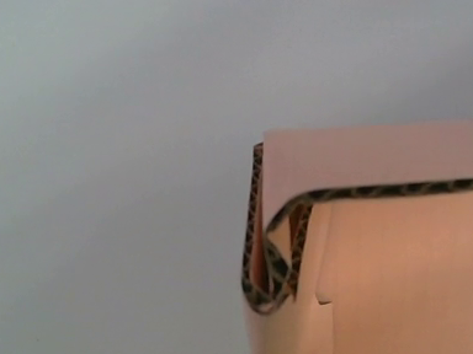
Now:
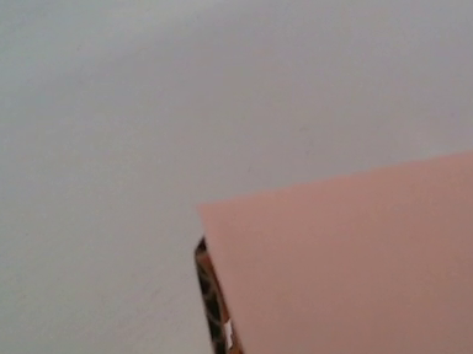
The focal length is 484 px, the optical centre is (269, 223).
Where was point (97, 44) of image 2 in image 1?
[211, 247]
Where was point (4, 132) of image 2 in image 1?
[156, 316]
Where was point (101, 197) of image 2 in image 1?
out of view
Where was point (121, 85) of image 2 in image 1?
[228, 274]
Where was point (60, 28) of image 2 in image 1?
[188, 240]
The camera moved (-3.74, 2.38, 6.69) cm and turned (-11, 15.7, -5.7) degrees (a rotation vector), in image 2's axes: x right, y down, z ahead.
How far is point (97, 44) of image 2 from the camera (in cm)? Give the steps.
In image 1: (211, 247)
Lens distortion: small
Corrected for the turn = (211, 247) rotated by (11, -15.7, 5.7) degrees = (69, 138)
Shift in y = 138 - 44 = 94 px
Pixels from centre = 138 - 223 = -85 px
Depth = (focal length * move down - pixels from centre * move ahead) / shift = (484 * 2.38 - (-85) * 6.69) / 94 = (1151.92 - (-568.65)) / 94 = 1720.57 / 94 = 18.3 cm
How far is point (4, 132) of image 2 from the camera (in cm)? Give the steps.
In image 1: (156, 316)
Lens distortion: small
Corrected for the turn = (156, 316) rotated by (11, -15.7, 5.7) degrees = (1, 207)
Shift in y = 207 - 132 = 75 px
Pixels from centre = 207 - 223 = -16 px
Depth = (focal length * move down - pixels from centre * move ahead) / shift = (484 * 2.38 - (-16) * 6.69) / 75 = (1151.92 - (-107.04)) / 75 = 1258.96 / 75 = 16.8 cm
